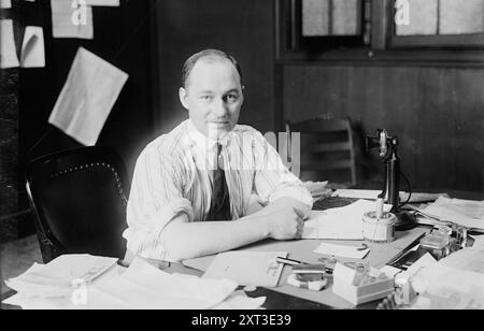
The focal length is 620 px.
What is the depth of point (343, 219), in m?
1.817
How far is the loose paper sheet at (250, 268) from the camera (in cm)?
147.2
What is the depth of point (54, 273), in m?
1.438
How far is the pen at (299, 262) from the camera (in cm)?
149.2
